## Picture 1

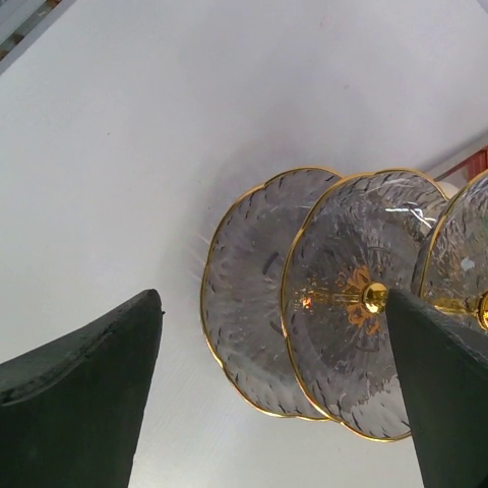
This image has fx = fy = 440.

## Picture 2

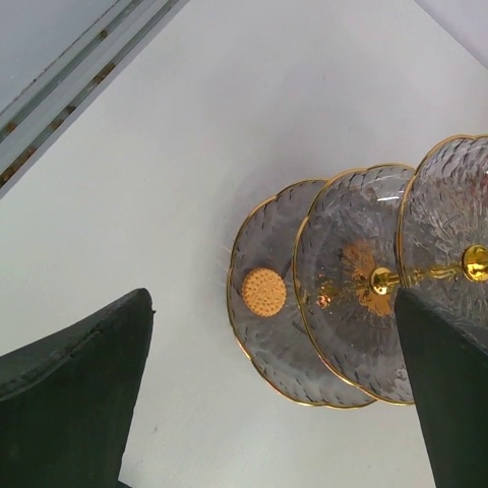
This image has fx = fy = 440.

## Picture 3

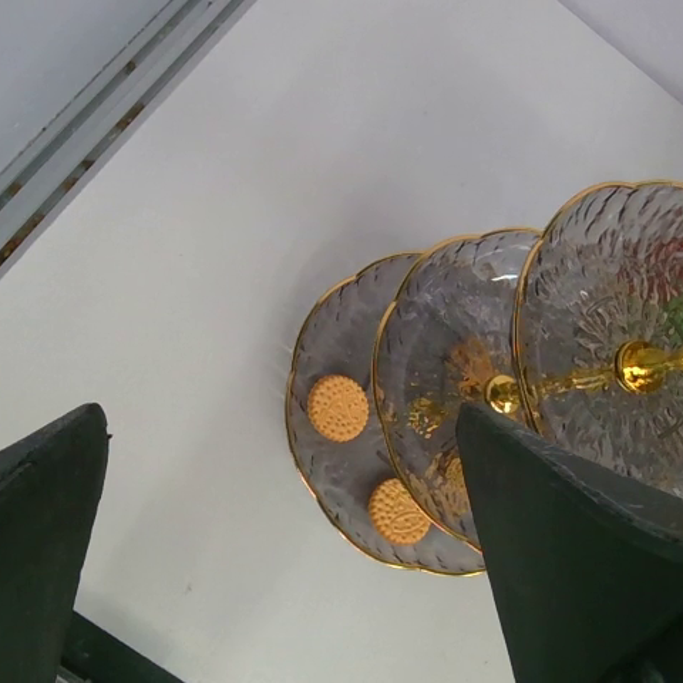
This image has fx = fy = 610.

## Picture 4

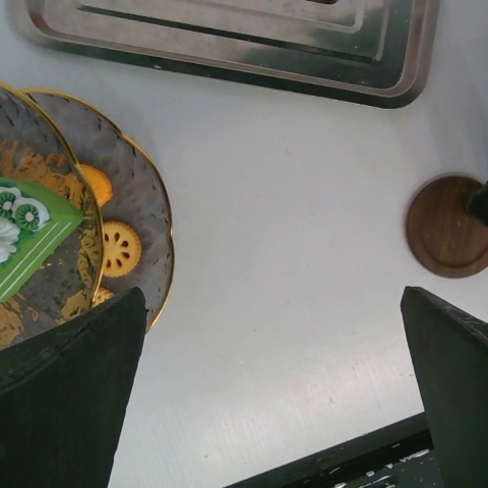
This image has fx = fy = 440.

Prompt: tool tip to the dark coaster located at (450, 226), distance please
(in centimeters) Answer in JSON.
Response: {"result_cm": 28.2}

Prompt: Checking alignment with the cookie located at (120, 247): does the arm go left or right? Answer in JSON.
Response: {"result": "left"}

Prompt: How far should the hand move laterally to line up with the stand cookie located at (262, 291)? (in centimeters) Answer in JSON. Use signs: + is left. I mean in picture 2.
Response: {"left_cm": 1.4}

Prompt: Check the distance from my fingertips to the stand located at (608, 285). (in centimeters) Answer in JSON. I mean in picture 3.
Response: {"result_cm": 18.1}

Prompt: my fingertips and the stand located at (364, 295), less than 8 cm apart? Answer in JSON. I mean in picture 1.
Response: {"result": false}

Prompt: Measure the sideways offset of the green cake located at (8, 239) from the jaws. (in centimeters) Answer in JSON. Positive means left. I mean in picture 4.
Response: {"left_cm": 13.4}

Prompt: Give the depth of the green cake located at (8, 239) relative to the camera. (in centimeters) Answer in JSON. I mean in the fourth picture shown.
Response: {"result_cm": 21.9}

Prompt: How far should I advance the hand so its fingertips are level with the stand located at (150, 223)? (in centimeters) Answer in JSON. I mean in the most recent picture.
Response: {"result_cm": 16.4}

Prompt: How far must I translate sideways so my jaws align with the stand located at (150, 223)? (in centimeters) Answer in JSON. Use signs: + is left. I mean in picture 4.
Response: {"left_cm": 10.4}

